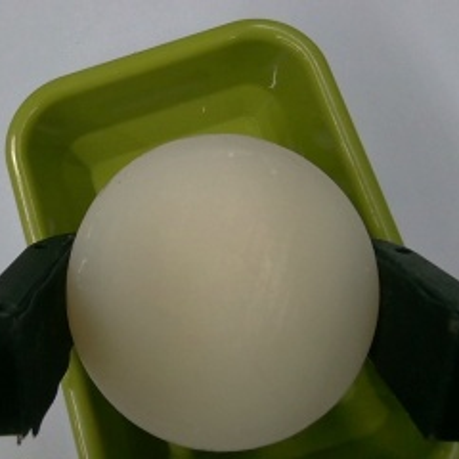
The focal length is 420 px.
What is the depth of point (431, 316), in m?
0.065
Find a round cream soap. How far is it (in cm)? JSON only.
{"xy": [222, 287], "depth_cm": 6.6}
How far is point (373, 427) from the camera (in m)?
0.112
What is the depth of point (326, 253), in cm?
6.9
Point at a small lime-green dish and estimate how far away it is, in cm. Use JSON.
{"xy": [238, 81], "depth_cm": 12.8}
